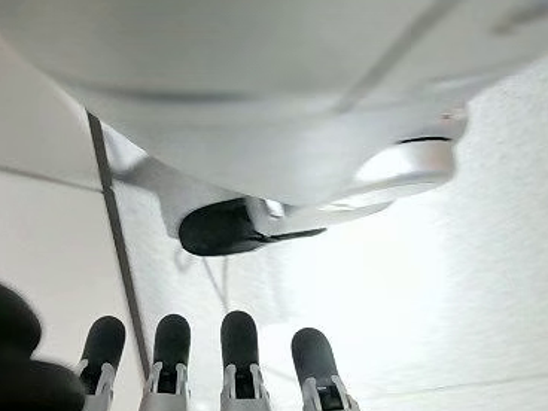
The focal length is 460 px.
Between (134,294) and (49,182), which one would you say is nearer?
(49,182)

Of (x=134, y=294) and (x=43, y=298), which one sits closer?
(x=43, y=298)

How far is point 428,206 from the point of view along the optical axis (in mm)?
602

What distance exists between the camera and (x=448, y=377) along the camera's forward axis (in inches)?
23.21

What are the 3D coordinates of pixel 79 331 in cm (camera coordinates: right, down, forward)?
(-17.5, 11.4, 39.5)

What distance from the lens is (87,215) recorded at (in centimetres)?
46.4

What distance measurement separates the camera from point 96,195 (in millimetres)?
501

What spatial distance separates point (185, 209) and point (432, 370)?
35.1cm

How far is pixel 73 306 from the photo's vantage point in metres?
0.392

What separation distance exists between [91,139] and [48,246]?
20.0 centimetres

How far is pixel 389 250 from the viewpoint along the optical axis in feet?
1.964

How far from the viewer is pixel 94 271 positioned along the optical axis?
17.80 inches

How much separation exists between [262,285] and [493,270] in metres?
0.260

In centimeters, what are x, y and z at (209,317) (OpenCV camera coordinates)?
(-8.3, 14.6, 59.2)

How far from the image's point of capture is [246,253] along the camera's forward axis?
1.953ft

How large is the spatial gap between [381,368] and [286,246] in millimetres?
183

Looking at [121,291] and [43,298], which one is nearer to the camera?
[43,298]

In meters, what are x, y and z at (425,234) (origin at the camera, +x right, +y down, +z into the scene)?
(0.173, 0.036, 0.600)

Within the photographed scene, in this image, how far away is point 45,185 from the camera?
38.4 cm

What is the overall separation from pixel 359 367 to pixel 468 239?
0.196 m

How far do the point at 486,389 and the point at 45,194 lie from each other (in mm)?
531
